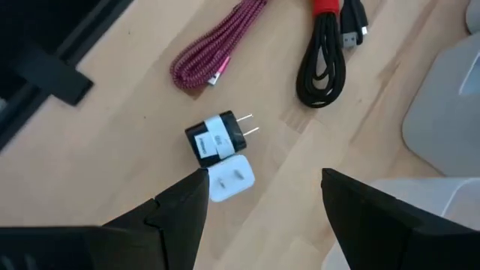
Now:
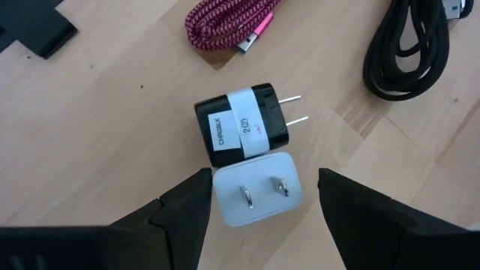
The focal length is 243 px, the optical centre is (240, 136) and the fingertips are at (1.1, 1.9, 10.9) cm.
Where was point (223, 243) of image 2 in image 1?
[212, 213]
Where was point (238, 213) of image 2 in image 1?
[219, 193]
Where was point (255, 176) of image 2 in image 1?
[226, 171]
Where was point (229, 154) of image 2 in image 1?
[210, 158]
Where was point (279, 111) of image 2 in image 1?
[237, 127]
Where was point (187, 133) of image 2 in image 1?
[179, 146]
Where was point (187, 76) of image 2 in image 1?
[174, 106]
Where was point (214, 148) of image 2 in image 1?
[201, 156]
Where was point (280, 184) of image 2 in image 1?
[238, 173]
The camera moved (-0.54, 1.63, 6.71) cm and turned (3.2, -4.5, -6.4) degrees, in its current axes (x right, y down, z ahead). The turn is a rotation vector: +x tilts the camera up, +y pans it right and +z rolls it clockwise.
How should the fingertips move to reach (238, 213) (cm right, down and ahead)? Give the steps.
In image 1: (219, 193)
Lens distortion: small
With the camera's turn undone = (219, 193) rotated by (-3.2, 4.5, 6.4) degrees = (231, 206)
Parallax in x = 231 - 238 = -7 px, too small to triangulate
Depth ≈ 9.6 cm
Right of the camera = (x - centre x) × depth / focal length = (238 - 240) × 9.6 / 243 = -0.1 cm
Down from the camera = (y - centre y) × depth / focal length = (213 - 136) × 9.6 / 243 = 3.0 cm
From the fingertips = (right, down, depth) - fingertips = (-0.1, 3.0, 9.6) - (1.1, 1.9, 10.9) = (-1.2, 1.1, -1.3) cm
Between the fingers? yes
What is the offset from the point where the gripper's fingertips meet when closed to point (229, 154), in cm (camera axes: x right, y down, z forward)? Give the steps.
In image 1: (210, 158)
Lens distortion: small, but the parallax is too slight for a reliable depth
Depth ≈ 10.6 cm
Right of the camera = (x - centre x) × depth / focal length = (229 - 240) × 10.6 / 243 = -0.5 cm
Down from the camera = (y - centre y) × depth / focal length = (154 - 136) × 10.6 / 243 = 0.8 cm
From the fingertips = (right, down, depth) - fingertips = (-0.5, 0.8, 10.6) - (1.1, 1.9, 10.9) = (-1.6, -1.1, -0.3) cm
Between the fingers? maybe
